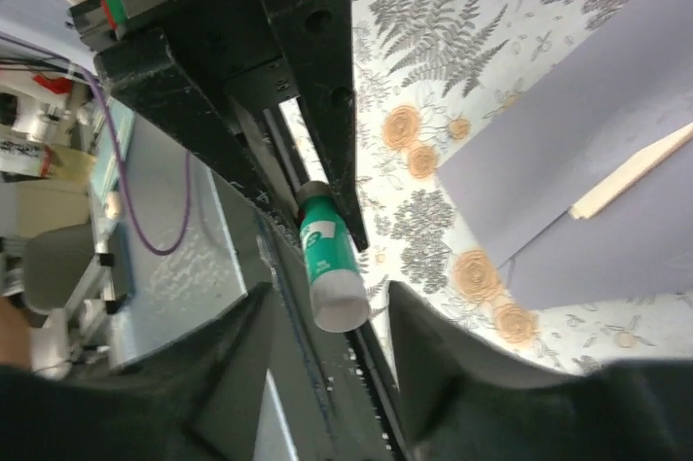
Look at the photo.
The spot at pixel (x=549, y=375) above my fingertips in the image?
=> no
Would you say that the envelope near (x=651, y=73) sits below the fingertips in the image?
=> no
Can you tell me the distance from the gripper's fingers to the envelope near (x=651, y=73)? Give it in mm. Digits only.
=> 241
